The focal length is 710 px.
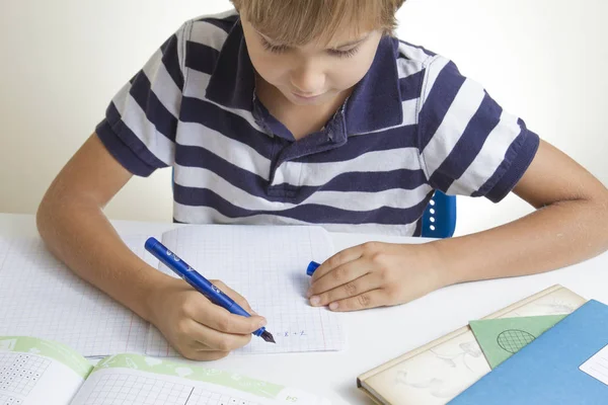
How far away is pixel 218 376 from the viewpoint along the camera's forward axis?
0.59m

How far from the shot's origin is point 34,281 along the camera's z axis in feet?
2.42

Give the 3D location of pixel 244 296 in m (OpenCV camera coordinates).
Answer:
(-0.06, 0.09, 0.71)

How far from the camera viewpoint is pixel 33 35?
1.99 m

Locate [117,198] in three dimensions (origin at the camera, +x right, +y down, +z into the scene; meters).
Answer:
(-0.47, -0.01, 1.81)

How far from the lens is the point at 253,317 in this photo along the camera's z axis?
2.06 ft

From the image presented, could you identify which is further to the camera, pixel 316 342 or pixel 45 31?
pixel 45 31

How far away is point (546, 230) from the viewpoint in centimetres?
82

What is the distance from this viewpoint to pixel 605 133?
1913mm

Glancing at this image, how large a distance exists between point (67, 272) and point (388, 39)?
0.45 m

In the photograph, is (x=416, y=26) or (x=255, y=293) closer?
(x=255, y=293)

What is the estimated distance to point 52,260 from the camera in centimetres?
78

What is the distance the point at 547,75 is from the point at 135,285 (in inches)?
61.9

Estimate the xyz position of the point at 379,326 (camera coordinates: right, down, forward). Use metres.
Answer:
(0.07, 0.12, 0.69)

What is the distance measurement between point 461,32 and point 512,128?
49.0 inches

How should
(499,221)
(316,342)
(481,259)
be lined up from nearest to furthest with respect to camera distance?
(316,342) < (481,259) < (499,221)

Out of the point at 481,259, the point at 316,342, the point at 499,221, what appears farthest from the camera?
the point at 499,221

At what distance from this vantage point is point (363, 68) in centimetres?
72

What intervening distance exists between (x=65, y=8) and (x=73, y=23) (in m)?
0.05

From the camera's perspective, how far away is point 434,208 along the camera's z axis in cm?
101

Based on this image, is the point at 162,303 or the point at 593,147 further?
the point at 593,147

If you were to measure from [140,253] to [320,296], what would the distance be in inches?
8.5

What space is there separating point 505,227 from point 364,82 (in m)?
0.23
